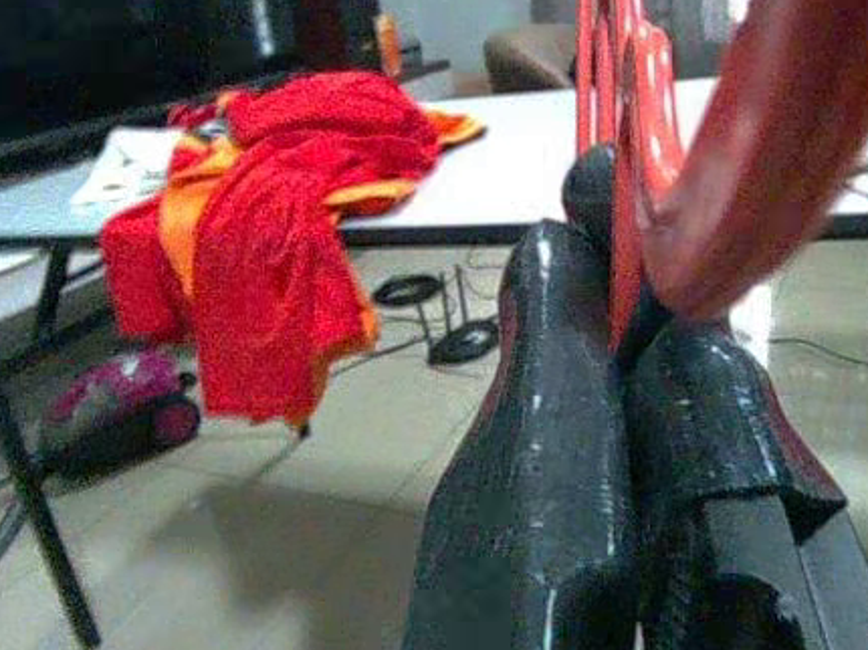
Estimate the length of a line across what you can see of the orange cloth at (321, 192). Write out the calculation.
Physical size ≈ 33.6 cm
Endpoints: (194, 335), (406, 97)
Apparent size = √((406 - 194)² + (335 - 97)²) = 319 px
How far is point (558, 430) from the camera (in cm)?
6.5
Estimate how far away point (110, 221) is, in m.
0.828
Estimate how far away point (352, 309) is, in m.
0.745
